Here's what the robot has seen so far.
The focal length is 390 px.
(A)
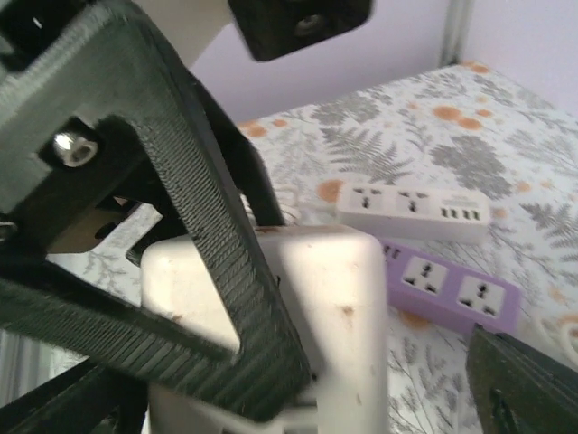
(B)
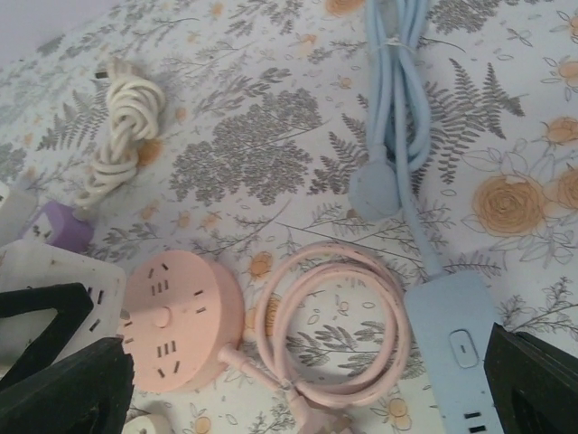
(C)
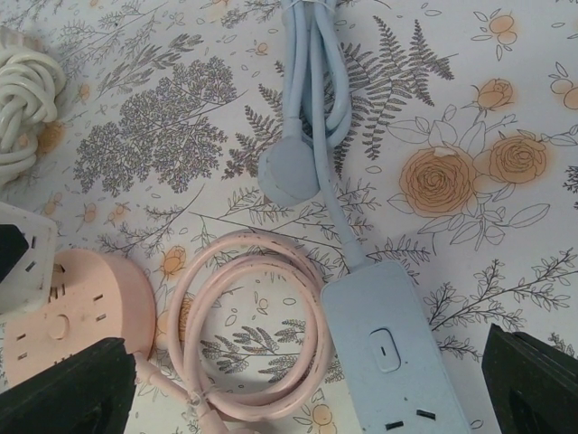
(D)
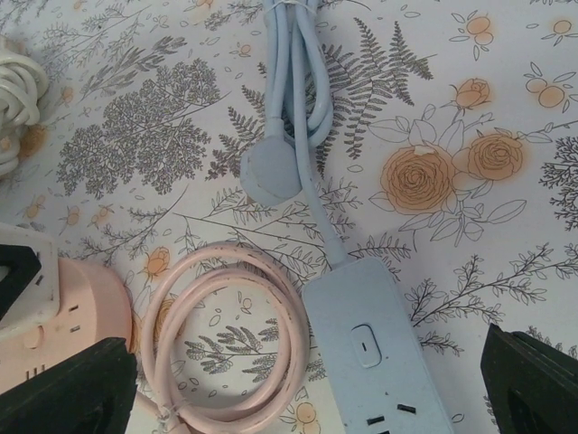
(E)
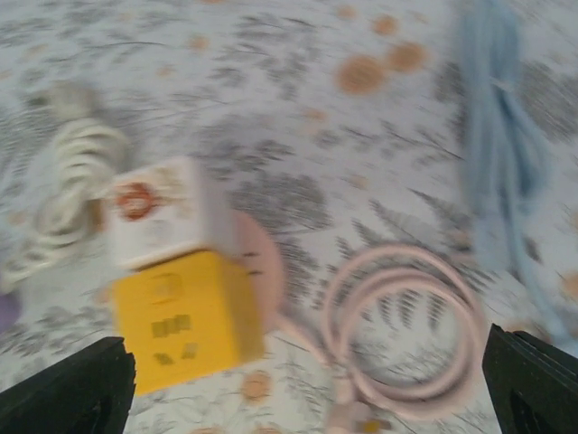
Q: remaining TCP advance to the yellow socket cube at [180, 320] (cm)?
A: The along-axis distance from the fingertips to the yellow socket cube at [180, 320] works out to 7.7 cm.
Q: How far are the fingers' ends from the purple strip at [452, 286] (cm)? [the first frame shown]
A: Measured at the fingertips, my distance to the purple strip at [452, 286] is 27.4 cm.
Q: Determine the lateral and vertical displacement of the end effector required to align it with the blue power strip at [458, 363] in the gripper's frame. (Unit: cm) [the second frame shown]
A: The alignment correction needed for the blue power strip at [458, 363] in the gripper frame is 7.2 cm to the right and 7.7 cm down.
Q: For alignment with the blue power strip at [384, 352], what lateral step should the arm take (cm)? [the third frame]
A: Centering the tool tip on the blue power strip at [384, 352] calls for a sideways translation of 3.0 cm to the right.
